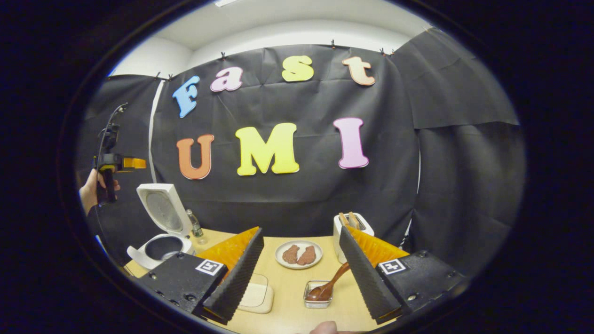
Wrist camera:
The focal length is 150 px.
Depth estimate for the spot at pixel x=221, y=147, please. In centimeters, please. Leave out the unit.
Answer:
81.6
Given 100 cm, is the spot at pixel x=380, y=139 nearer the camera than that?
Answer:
yes
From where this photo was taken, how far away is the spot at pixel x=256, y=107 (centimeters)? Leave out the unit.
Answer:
81.0
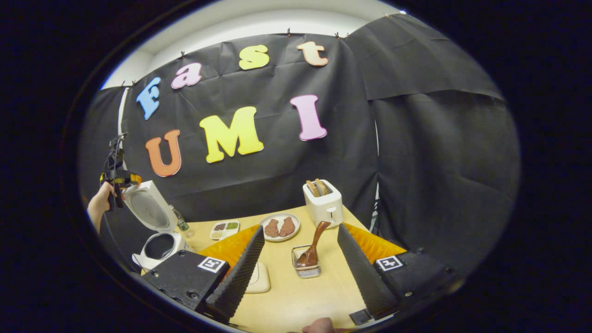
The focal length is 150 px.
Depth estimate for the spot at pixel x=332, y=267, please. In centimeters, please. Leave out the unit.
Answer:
38.0
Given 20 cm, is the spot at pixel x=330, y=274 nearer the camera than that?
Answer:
no
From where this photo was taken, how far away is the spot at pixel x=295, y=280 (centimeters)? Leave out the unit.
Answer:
34.7
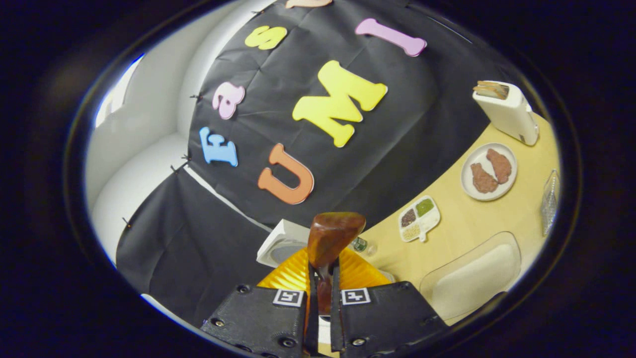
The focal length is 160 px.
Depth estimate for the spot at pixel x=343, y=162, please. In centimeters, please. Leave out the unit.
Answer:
69.9
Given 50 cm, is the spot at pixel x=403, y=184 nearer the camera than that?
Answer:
no
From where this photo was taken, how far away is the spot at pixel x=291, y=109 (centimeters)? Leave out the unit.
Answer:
65.7
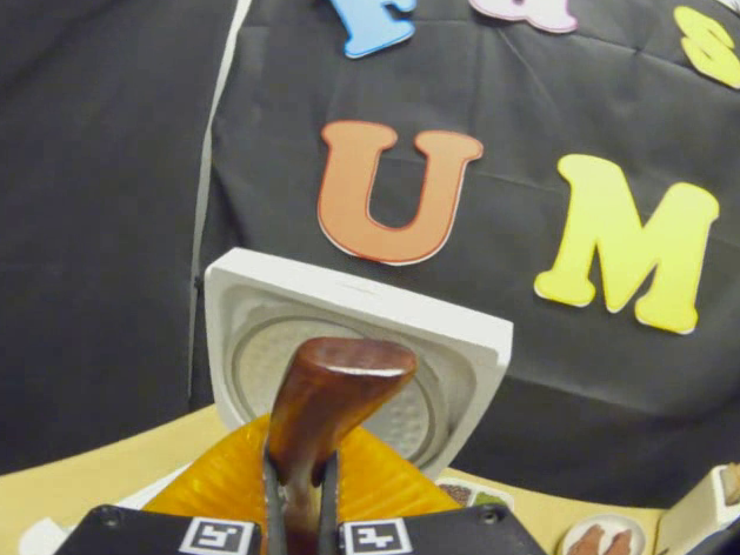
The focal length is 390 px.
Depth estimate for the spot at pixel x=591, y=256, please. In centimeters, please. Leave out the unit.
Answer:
61.6
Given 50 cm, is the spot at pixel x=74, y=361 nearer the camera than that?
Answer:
no
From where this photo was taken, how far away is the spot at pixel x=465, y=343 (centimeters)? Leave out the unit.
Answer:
21.9
